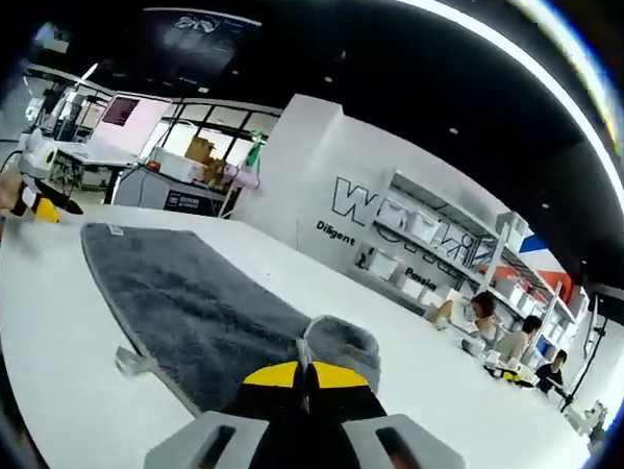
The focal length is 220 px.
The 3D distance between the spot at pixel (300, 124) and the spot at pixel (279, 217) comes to 1.29 metres.
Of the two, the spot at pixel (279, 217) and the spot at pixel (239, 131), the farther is the spot at pixel (239, 131).
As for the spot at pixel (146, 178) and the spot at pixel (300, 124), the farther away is the spot at pixel (300, 124).
